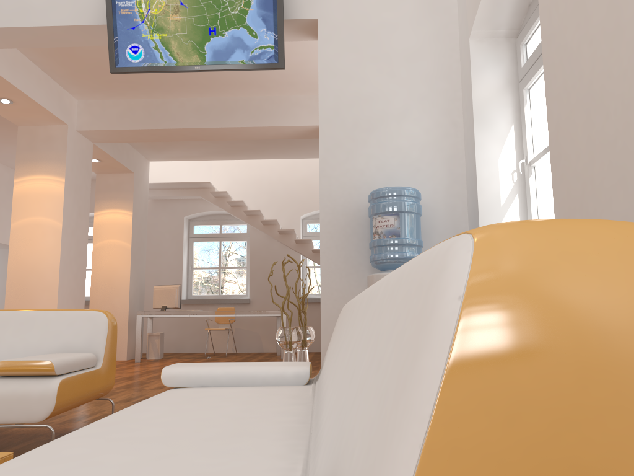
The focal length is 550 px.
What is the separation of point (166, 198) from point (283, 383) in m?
8.89

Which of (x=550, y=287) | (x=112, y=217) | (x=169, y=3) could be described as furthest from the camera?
(x=112, y=217)

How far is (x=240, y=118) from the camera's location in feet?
22.6

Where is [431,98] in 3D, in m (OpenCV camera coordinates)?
(0.90, -1.09, 4.29)

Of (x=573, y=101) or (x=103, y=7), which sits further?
(x=103, y=7)

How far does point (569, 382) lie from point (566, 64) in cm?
241

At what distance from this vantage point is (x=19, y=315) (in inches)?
119

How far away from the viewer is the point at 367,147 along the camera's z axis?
425 cm

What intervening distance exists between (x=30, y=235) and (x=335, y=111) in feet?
14.2

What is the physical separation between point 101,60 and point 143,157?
11.7 ft

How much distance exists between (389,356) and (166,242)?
35.2ft

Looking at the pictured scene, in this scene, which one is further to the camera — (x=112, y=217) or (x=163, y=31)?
(x=112, y=217)

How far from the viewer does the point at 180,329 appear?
10471 millimetres

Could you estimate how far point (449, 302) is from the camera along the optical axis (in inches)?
12.5

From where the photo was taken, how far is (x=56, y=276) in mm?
6482

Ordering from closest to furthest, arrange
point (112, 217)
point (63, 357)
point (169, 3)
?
point (63, 357)
point (169, 3)
point (112, 217)

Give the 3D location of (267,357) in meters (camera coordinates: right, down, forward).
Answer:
(-0.80, 1.93, 8.83)

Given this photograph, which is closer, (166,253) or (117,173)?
(117,173)

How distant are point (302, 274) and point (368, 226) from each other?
682 centimetres

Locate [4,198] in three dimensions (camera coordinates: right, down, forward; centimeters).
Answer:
(-560, -71, 982)

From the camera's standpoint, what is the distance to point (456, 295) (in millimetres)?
315

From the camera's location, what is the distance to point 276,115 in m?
6.89

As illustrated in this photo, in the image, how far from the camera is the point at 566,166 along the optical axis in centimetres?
237
